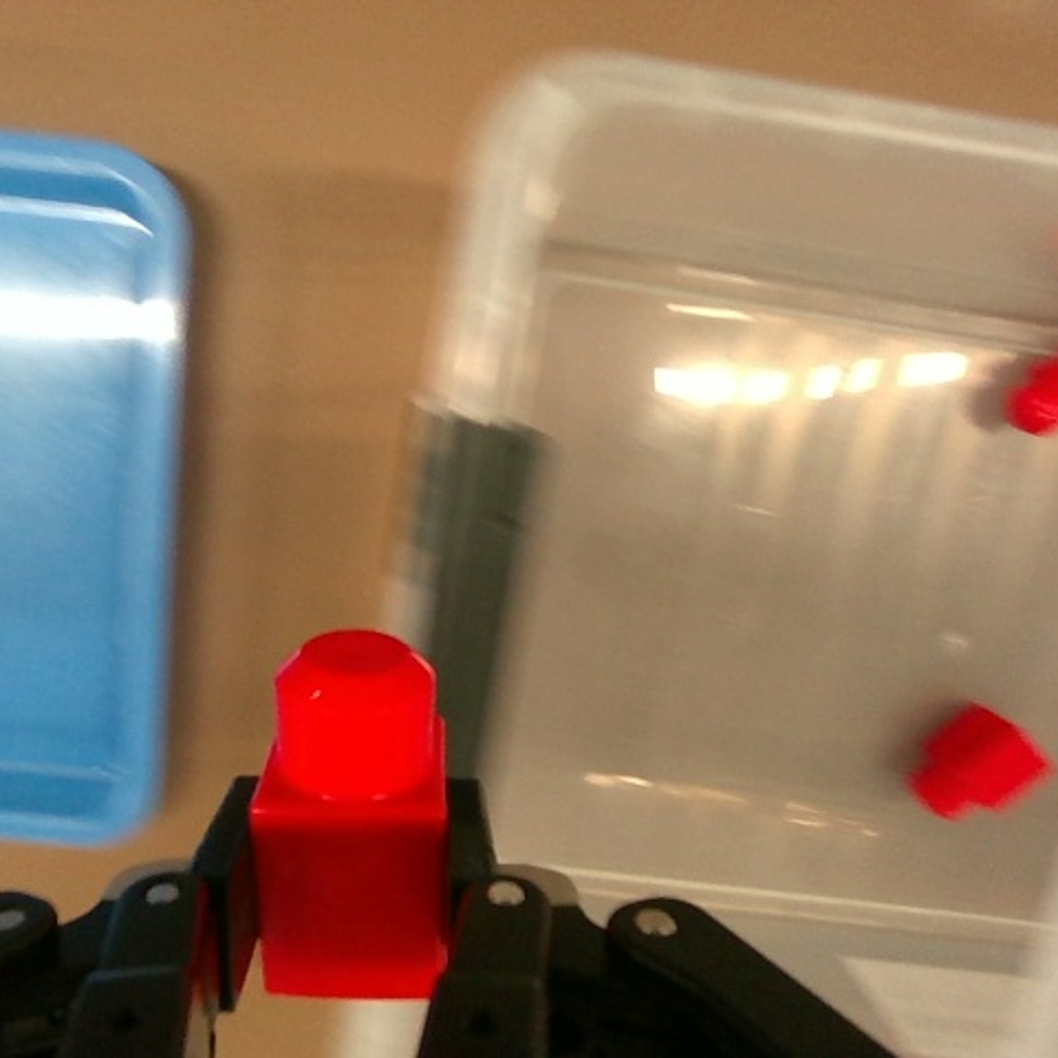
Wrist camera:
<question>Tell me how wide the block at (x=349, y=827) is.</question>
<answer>The block at (x=349, y=827): about 3.1 cm.</answer>
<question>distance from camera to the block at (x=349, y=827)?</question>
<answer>Approximately 13.3 cm.</answer>
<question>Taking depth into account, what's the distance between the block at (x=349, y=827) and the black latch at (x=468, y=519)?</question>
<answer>roughly 13.1 cm</answer>
